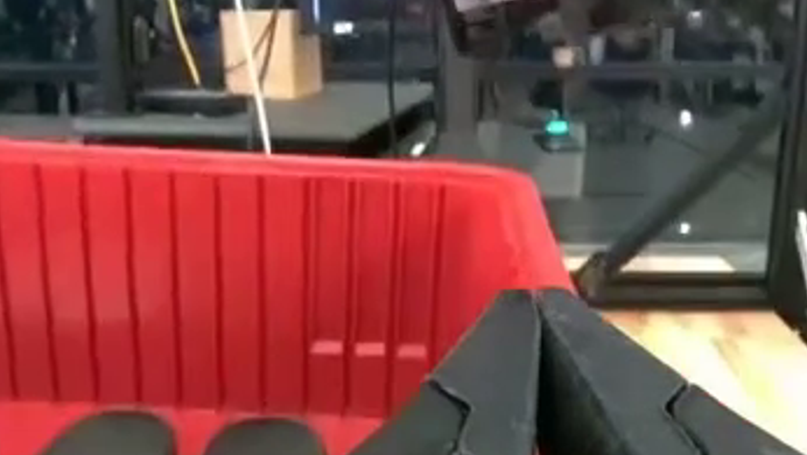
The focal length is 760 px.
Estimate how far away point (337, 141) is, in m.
1.105
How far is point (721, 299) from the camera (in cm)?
83.4
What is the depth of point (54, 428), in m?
0.560
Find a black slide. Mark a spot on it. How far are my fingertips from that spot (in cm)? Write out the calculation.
Where the fingertips would meet: pixel (534, 326), depth: about 11.0 cm
Black slide: pixel (262, 444), depth: about 53.2 cm
Forward = object depth - fingertip depth = 53.2 - 11.0 = 42.2 cm
Right of the fingertips: about -15.3 cm
Down from the fingertips: about 15.7 cm
Straight-line distance = sqrt(forward^2 + right^2 + down^2) = sqrt(42.2^2 + (-15.3)^2 + 15.7^2) = 47.6 cm
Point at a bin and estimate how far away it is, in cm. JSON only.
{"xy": [8, 283], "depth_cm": 56.4}
